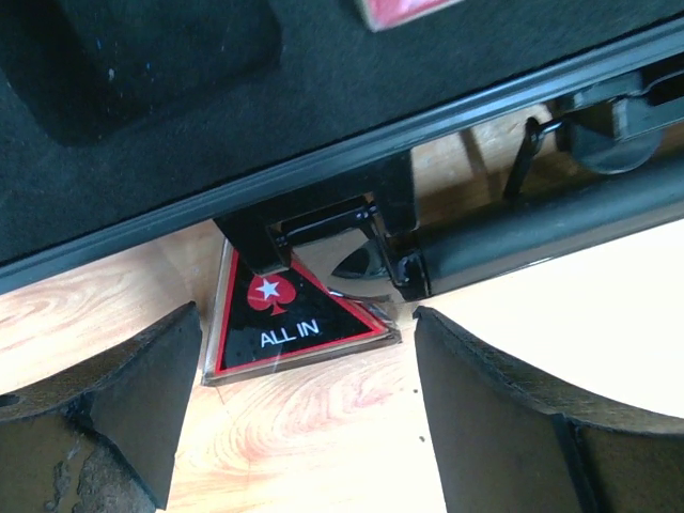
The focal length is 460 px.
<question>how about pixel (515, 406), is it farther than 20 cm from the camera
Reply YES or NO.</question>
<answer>NO</answer>
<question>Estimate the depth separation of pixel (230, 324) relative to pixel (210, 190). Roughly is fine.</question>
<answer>7 cm</answer>
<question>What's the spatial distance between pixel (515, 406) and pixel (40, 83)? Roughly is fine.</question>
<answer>9 cm</answer>
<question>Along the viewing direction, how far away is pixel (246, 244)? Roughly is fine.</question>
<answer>9 cm</answer>
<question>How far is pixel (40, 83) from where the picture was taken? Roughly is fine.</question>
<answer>7 cm</answer>
